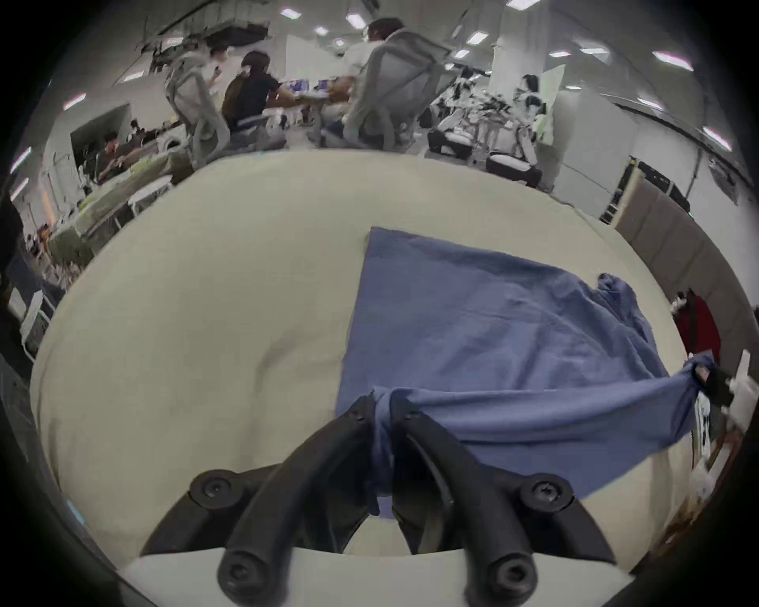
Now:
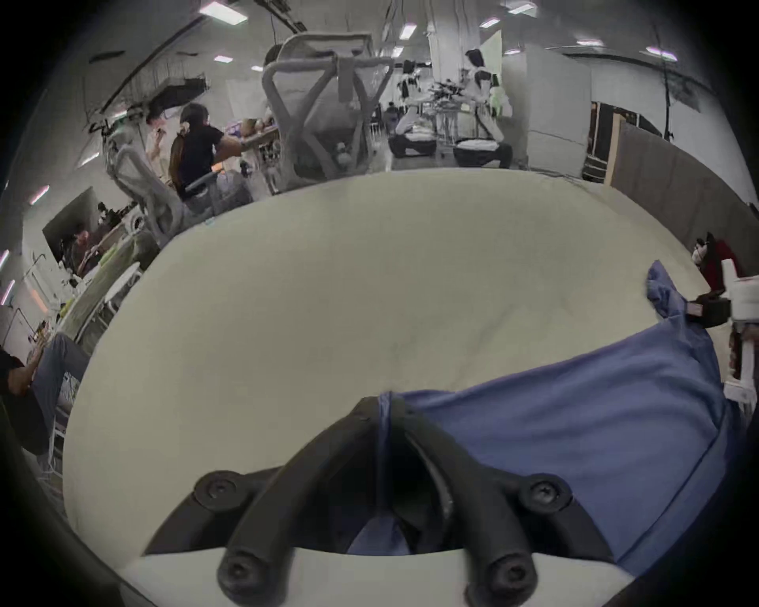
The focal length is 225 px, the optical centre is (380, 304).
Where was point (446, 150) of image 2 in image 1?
[480, 158]
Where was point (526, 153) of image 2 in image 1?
[553, 182]
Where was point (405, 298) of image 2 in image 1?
[415, 231]
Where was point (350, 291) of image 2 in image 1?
[378, 219]
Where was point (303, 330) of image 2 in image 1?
[340, 231]
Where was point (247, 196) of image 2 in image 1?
[287, 145]
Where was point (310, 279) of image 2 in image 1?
[349, 207]
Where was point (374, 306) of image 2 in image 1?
[393, 229]
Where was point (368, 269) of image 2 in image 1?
[393, 211]
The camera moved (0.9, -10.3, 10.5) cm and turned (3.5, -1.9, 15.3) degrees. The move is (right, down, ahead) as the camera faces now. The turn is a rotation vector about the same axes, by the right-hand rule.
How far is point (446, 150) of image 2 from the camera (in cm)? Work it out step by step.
In image 1: (480, 158)
Lens distortion: too large to triangulate
Depth: about 277.7 cm
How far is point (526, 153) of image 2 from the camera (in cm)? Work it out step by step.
In image 1: (553, 182)
Lens distortion: too large to triangulate
Depth: about 201.0 cm
